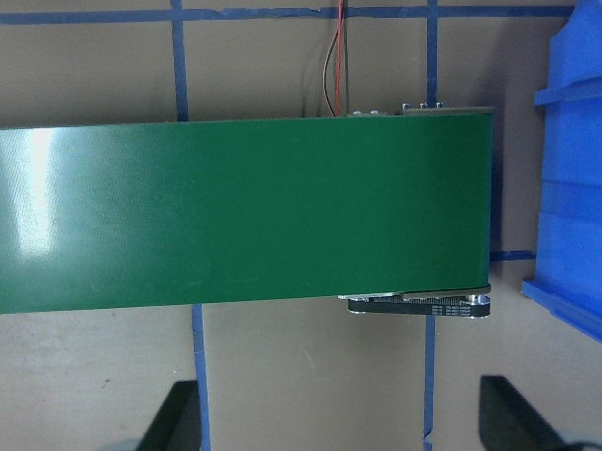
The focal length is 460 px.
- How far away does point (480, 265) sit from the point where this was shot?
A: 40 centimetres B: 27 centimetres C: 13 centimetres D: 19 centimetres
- A
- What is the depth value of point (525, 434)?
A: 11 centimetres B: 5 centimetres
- A
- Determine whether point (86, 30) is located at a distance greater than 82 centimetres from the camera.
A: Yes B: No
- B
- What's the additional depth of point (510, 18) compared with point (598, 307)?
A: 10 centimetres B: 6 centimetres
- B
